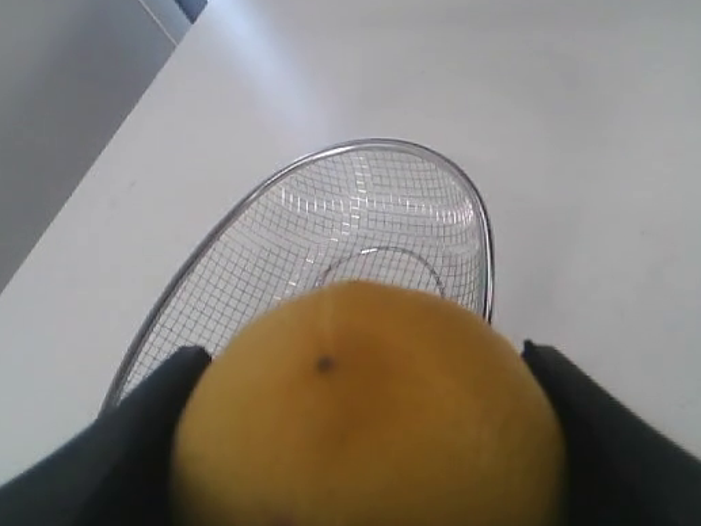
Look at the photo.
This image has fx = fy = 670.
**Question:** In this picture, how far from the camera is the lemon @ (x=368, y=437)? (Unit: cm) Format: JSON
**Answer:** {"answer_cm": 7.7}

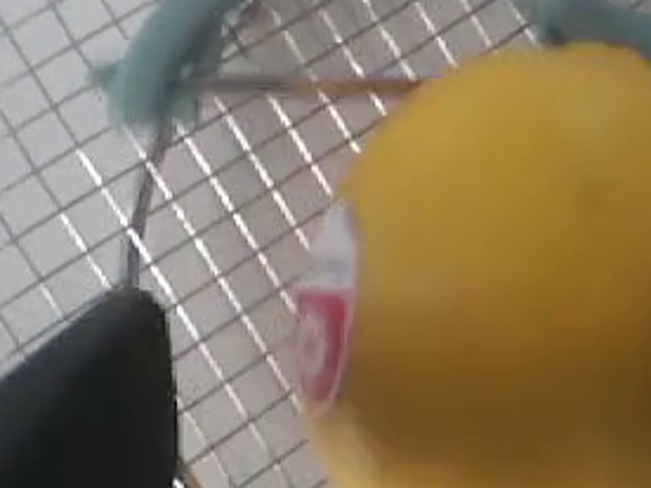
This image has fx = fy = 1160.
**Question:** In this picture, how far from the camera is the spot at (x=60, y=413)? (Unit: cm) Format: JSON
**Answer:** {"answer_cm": 9.7}

